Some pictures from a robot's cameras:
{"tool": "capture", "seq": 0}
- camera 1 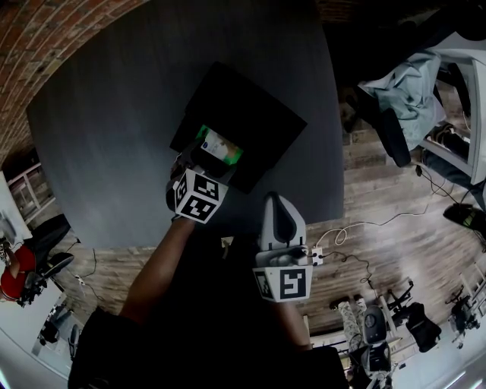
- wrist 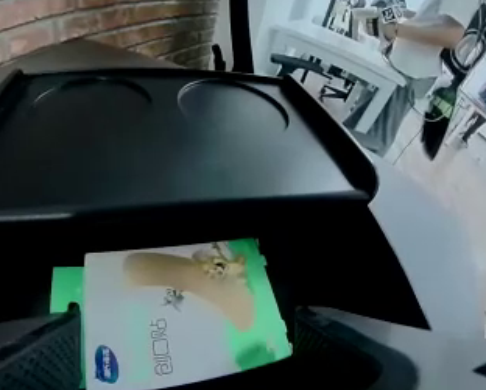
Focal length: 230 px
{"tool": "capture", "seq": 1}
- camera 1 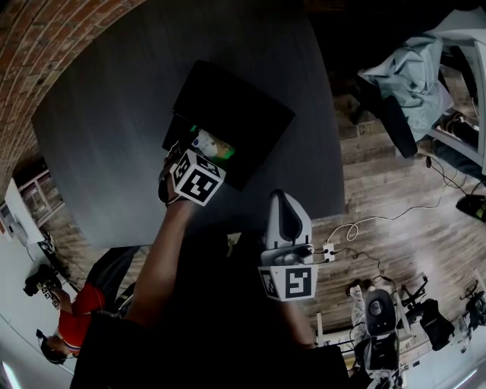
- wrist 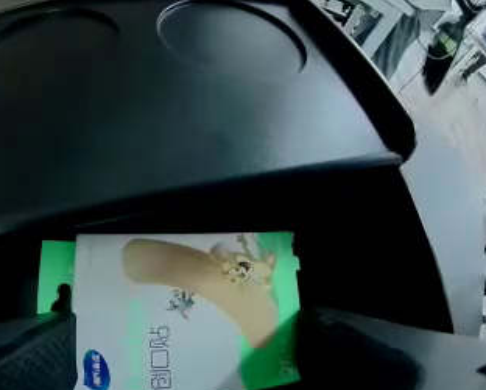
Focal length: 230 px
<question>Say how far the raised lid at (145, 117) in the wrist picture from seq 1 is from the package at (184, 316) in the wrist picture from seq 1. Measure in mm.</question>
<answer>73</answer>
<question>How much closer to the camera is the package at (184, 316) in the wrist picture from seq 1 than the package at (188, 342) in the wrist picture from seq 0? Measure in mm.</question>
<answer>28</answer>
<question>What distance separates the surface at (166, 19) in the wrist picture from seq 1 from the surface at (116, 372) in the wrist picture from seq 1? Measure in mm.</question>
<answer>162</answer>
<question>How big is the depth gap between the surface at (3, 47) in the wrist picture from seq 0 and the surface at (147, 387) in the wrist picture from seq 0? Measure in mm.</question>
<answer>151</answer>
